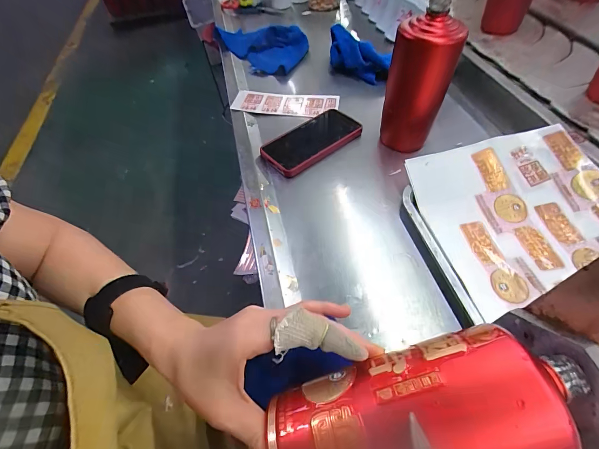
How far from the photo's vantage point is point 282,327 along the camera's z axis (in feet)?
0.664

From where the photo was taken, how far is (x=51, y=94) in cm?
202.2

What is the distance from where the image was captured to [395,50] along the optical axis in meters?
0.421

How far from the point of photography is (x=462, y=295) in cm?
32.7

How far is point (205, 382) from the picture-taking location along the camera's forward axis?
0.219m

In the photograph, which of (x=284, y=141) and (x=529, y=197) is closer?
(x=529, y=197)

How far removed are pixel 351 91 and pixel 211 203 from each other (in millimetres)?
901

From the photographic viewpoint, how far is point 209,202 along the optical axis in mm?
1377

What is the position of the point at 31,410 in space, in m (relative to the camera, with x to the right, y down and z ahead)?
(-0.150, 0.104, 0.170)

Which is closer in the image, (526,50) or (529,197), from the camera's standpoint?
(529,197)

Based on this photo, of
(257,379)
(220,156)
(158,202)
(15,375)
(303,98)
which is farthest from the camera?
(158,202)

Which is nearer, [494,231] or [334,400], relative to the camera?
[334,400]

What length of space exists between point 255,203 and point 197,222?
1.019 meters

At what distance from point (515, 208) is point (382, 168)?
0.184 meters

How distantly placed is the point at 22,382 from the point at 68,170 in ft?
6.582

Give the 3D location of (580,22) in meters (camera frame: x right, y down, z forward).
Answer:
(0.665, -0.479, 0.720)

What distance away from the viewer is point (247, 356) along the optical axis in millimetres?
208

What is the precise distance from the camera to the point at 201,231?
4.380ft

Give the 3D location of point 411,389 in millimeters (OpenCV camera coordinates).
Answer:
(65, 97, 177)

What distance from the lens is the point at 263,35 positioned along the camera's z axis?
74.3cm

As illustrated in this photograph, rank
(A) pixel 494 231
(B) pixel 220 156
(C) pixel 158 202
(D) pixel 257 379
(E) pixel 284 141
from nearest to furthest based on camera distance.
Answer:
(D) pixel 257 379 → (A) pixel 494 231 → (E) pixel 284 141 → (B) pixel 220 156 → (C) pixel 158 202

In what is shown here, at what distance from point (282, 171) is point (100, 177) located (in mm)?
1725

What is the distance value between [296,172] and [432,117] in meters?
0.228
